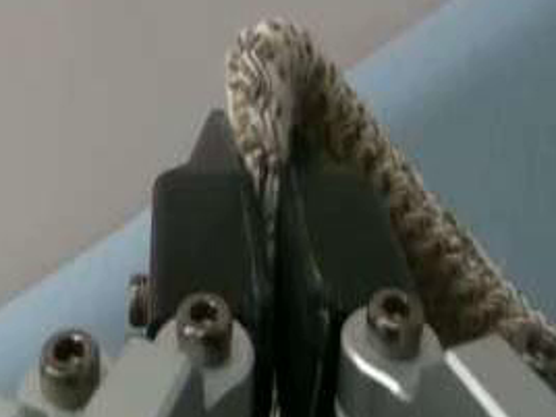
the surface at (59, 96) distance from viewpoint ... 612 mm
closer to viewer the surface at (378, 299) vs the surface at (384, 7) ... the surface at (378, 299)
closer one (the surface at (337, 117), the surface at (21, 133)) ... the surface at (337, 117)
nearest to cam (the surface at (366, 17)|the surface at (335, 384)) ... the surface at (335, 384)
